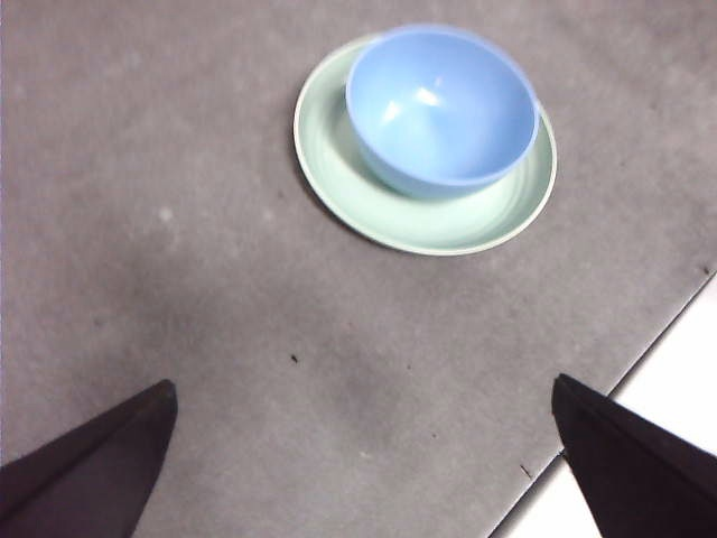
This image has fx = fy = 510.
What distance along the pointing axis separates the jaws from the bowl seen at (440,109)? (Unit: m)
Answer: 0.33 m.
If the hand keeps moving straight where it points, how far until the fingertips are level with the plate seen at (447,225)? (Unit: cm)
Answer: 26 cm.
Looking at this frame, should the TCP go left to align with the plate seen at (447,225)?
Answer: No.
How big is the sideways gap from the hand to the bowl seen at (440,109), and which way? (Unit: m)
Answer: 0.06 m right.
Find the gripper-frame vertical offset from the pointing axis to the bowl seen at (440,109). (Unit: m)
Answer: 0.05 m up.
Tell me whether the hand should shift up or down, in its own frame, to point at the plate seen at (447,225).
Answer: Down.
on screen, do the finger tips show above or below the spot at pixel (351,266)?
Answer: Below.
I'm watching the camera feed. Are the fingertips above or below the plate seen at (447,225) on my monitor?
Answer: Below.
